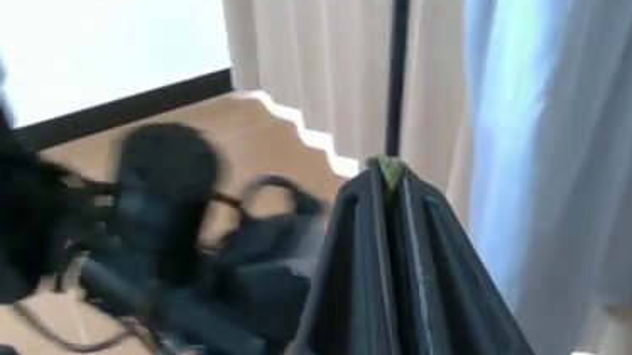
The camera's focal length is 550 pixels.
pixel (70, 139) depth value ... 81.7 in
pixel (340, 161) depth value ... 55.7 in
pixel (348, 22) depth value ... 44.2 in
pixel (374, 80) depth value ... 44.7 in
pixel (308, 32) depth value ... 49.5 in
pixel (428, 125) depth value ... 41.0 in
